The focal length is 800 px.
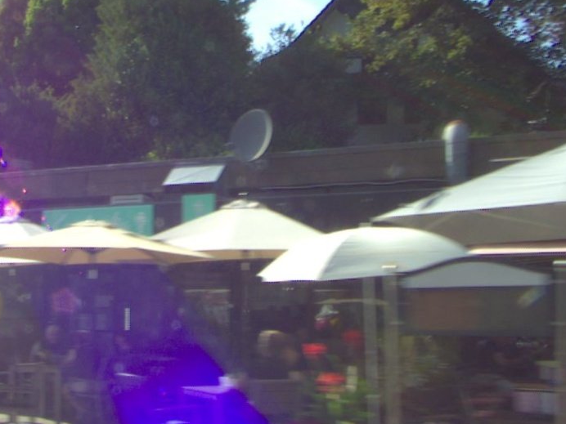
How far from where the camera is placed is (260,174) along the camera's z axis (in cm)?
1568

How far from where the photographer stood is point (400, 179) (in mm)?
15114

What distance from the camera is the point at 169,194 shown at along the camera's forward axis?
1538 cm

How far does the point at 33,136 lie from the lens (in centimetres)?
2909

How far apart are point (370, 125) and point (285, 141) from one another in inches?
432

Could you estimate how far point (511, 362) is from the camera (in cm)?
1214

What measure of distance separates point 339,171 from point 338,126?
757 inches

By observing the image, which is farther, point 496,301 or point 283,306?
point 283,306

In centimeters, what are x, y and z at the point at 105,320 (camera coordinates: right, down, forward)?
(-334, 197, 1493)

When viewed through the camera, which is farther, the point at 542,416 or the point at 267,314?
the point at 267,314

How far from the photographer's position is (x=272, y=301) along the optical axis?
68.2 ft

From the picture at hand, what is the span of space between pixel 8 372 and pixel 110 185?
21.7 ft

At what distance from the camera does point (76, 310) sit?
15.3 meters

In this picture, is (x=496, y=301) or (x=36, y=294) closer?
(x=496, y=301)

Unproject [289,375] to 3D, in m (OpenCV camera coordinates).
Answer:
(0.04, 1.34, 6.99)

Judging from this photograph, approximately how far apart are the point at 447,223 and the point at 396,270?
330 centimetres

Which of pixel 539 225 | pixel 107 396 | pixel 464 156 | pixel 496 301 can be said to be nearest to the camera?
pixel 496 301

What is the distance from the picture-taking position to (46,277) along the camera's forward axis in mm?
14745

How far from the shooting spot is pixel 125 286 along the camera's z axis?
1762 centimetres

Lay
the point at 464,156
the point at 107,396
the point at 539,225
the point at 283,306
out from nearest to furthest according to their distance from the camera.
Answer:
the point at 539,225 → the point at 107,396 → the point at 464,156 → the point at 283,306

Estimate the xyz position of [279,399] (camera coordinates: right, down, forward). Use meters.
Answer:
(-0.04, 1.53, 6.91)

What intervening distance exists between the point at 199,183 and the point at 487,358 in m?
5.99

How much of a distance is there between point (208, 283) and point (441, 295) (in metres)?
9.00
